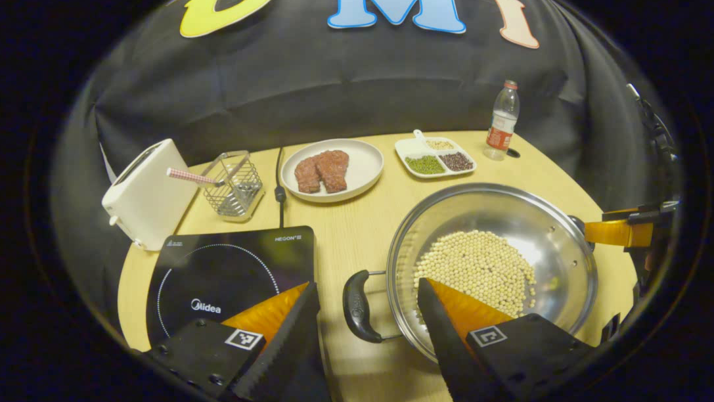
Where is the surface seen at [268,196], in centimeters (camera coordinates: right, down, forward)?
(-18.8, -1.0, 42.1)

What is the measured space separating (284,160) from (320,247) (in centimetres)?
32.9

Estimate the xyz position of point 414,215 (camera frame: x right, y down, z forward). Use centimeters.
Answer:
(6.8, 1.9, 24.1)

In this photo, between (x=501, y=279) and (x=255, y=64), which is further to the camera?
(x=255, y=64)

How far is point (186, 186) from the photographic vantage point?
391 millimetres

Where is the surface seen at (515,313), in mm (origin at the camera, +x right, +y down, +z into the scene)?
(209, 175, 178)

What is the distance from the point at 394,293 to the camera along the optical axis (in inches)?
6.70

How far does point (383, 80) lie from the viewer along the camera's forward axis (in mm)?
446

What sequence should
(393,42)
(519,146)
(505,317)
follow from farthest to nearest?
(519,146), (393,42), (505,317)

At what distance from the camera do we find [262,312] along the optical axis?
0.099 m

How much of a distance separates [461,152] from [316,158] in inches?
13.73

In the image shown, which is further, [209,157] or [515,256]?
[209,157]

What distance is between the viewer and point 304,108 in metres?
0.487

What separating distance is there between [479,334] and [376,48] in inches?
22.55

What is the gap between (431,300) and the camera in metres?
0.116

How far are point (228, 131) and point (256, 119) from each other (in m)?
0.097

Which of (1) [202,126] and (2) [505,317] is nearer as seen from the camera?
(2) [505,317]

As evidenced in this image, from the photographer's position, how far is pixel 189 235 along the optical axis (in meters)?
0.268

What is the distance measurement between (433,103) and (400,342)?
599 millimetres

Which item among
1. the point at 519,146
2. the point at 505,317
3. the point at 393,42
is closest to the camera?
the point at 505,317

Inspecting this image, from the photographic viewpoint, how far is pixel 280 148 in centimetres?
54.4

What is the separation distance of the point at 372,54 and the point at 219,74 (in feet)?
1.288

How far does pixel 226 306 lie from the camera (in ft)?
0.597
